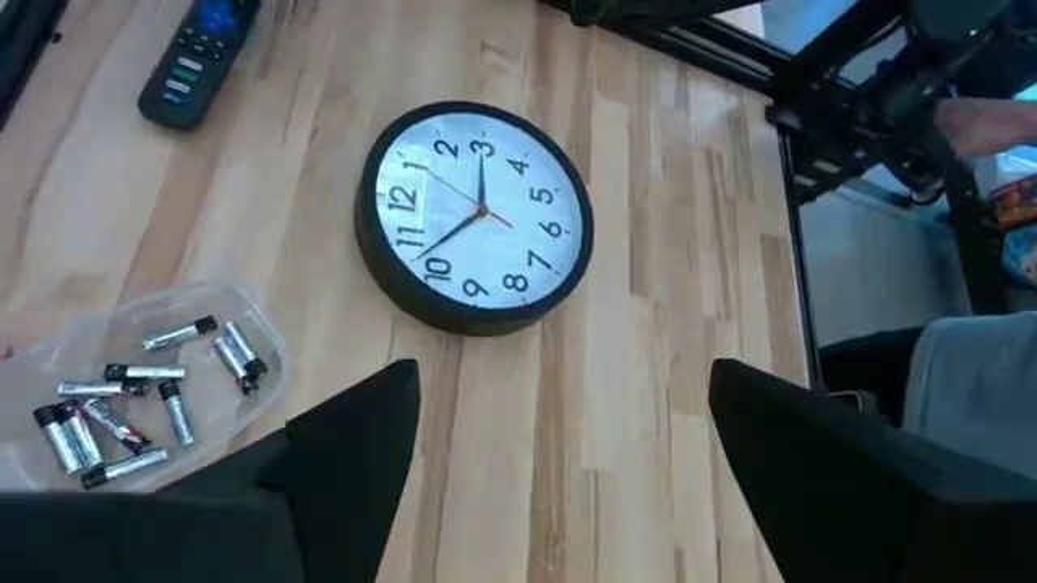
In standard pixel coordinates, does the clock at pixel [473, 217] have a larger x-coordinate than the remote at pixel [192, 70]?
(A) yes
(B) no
A
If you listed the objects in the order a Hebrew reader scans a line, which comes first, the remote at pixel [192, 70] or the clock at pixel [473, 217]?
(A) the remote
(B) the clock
B
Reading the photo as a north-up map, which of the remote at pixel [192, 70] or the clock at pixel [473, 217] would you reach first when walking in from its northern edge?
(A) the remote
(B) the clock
A
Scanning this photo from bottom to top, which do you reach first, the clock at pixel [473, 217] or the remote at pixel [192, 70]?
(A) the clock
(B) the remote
A
